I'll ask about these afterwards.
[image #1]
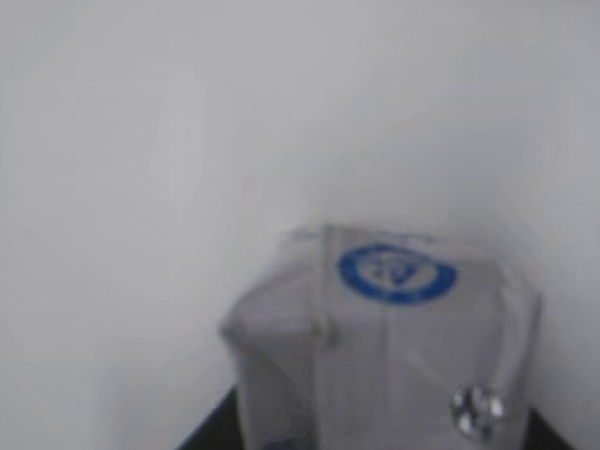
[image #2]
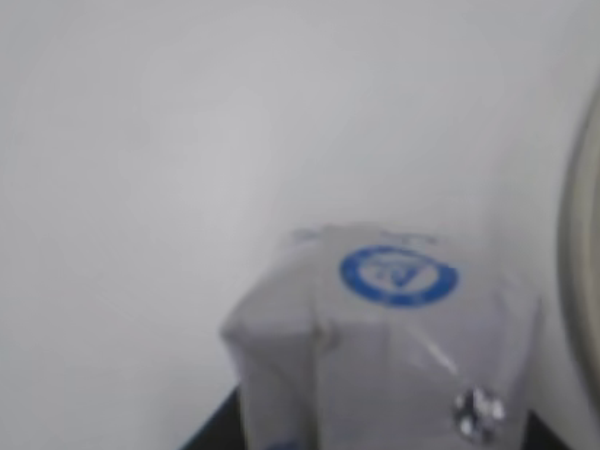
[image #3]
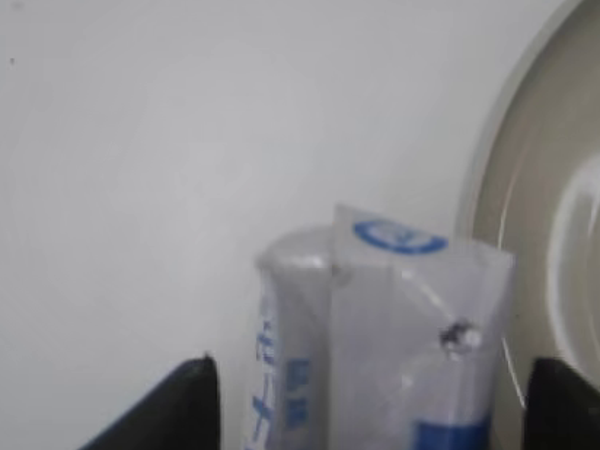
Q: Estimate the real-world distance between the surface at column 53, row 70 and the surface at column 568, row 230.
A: 13.7 cm.
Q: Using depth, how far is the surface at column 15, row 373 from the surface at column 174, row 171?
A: 6.3 cm.
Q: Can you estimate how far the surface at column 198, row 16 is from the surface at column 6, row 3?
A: 4.8 cm.
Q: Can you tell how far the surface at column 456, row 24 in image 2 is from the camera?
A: 20.3 cm.
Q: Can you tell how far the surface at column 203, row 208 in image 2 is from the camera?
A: 20.2 cm.
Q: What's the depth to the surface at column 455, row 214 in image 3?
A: 18.6 cm.
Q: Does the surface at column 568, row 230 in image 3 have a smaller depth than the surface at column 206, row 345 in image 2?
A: Yes.
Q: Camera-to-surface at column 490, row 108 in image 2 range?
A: 20.1 cm.
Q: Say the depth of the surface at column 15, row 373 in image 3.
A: 18.3 cm.
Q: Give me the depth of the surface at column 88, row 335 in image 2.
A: 20.1 cm.
